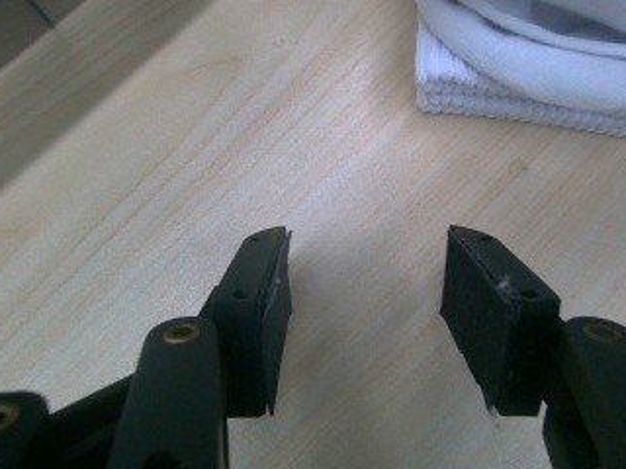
What is the distance between the camera and the spot at (149, 354)?
A. 11.7 centimeters
B. 6.5 centimeters
C. 3.6 centimeters
Answer:
B
Estimate the distance that separates the spot at (196, 47) and the spot at (249, 335).
A. 10.3 centimeters
B. 3.9 centimeters
C. 6.3 centimeters
D. 16.7 centimeters
Answer:
A
Say the depth of the spot at (196, 47).
A. 6.9 centimeters
B. 13.6 centimeters
Answer:
B
Next, the distance between the spot at (28, 382) and the spot at (47, 86).
A. 4.0 centimeters
B. 8.7 centimeters
Answer:
B
How far does the spot at (149, 354) sit from the spot at (429, 110)?
A. 5.4 centimeters
B. 10.6 centimeters
Answer:
B
